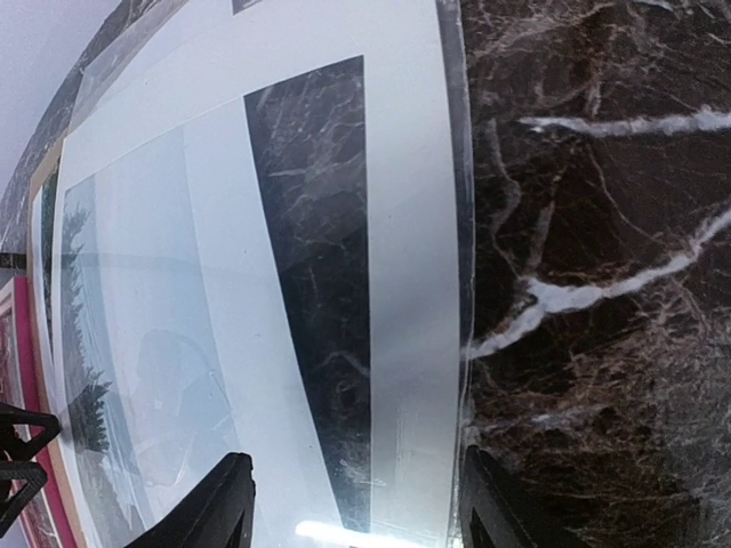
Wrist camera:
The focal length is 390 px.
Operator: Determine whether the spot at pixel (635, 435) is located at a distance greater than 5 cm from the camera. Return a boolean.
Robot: true
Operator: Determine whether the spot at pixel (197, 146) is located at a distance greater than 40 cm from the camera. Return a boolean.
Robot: false
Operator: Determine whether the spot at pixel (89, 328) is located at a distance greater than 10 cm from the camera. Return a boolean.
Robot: true
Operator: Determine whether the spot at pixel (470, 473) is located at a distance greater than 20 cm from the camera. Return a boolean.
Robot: false
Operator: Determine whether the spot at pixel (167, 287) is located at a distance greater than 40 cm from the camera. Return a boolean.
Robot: false
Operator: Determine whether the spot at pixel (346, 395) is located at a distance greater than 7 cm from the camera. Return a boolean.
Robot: true
